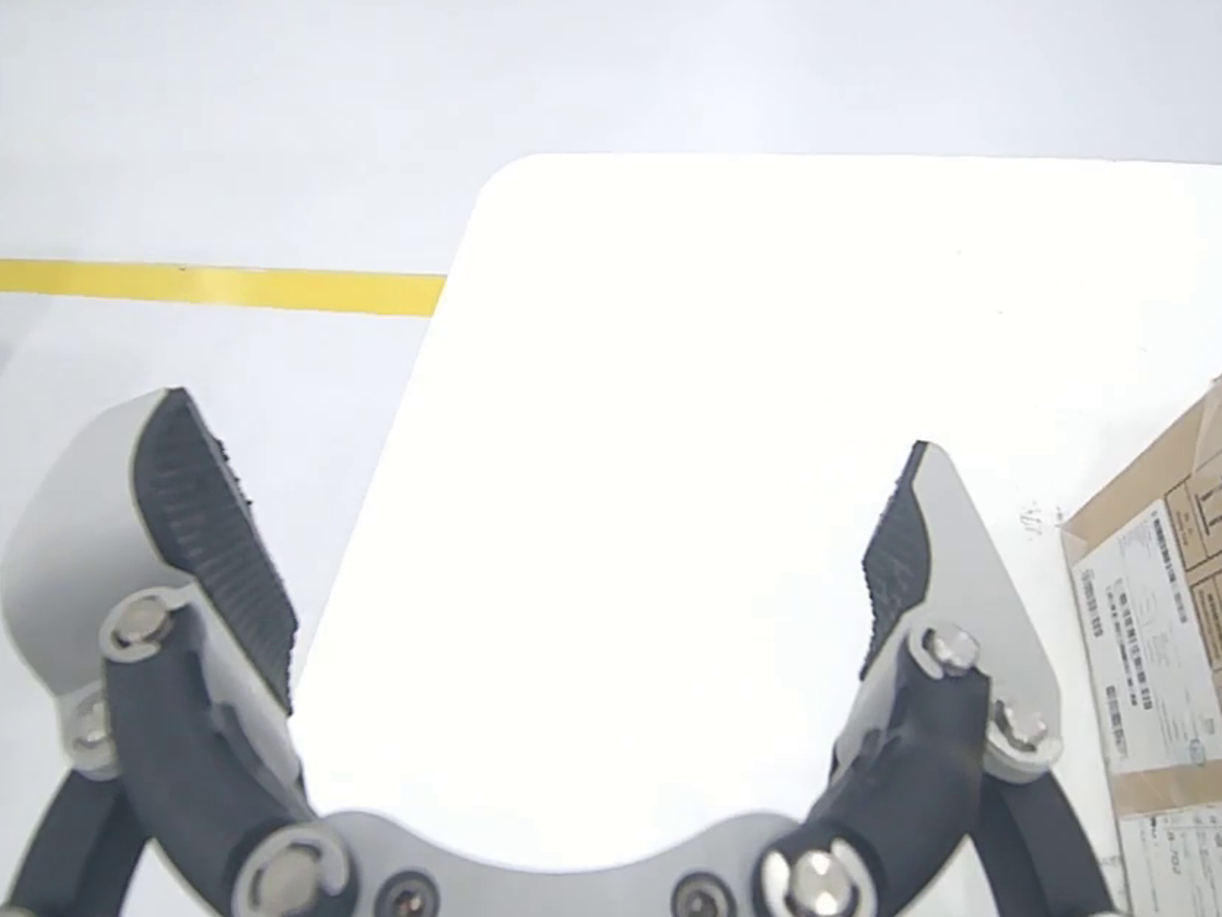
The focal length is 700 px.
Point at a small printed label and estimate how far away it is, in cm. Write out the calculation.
Position in the image: (1149, 663)
Opposite edges: (1116, 533), (1171, 765)
Span in pixels = √((1171 − 1116)² + (765 − 533)²) = 238 px
True span ≈ 10.0 cm
Distance from the camera = focal length × true span / span in pixels = 700 × 10.0 / 238 = 29.4 cm
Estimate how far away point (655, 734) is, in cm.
37.3
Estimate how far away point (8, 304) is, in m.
1.637
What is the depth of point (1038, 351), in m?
0.431
